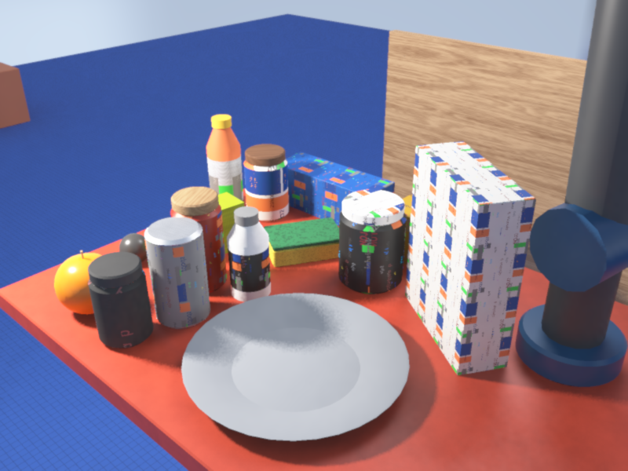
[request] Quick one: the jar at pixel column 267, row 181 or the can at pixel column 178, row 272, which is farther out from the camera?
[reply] The jar, it's more distant.
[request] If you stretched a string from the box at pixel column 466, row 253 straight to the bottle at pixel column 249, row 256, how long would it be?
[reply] Just about 27.8 centimetres.
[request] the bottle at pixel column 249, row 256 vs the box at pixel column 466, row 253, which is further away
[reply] The more distant is the bottle.
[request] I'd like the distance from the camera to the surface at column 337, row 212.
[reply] About 100.4 centimetres from the camera.
